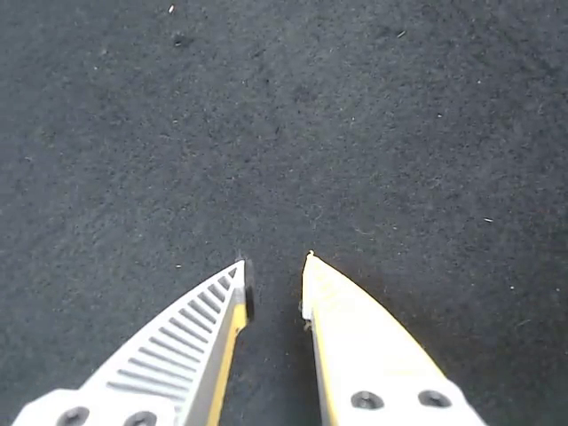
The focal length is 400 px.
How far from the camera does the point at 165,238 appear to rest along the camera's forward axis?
0.15m

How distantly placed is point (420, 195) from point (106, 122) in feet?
0.42

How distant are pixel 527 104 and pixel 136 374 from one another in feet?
0.54

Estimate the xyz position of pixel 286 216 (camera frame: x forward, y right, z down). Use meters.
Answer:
(0.154, 0.004, 0.003)

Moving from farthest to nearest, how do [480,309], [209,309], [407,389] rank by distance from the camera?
[480,309], [209,309], [407,389]

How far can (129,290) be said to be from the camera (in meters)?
0.15

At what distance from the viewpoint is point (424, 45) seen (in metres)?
0.16

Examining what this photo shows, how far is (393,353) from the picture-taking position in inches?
3.49

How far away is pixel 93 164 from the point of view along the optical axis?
16.1cm

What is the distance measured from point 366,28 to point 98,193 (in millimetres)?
126

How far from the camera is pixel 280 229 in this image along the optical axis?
0.504 ft

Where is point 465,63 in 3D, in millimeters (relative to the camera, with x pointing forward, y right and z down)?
(161, 76, -58)

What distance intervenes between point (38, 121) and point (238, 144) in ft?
0.27

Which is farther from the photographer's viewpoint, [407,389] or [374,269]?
[374,269]

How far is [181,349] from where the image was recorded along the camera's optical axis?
3.51 inches

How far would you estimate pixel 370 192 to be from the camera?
0.15 meters

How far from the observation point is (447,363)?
143mm

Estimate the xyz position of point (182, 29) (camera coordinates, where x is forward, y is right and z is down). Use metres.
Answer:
(0.169, -0.038, -0.074)

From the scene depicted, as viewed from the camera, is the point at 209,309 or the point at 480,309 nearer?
the point at 209,309

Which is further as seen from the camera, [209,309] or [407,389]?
[209,309]

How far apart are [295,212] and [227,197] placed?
0.089ft

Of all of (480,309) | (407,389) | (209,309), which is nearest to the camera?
(407,389)

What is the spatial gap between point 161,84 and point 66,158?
4.8 centimetres
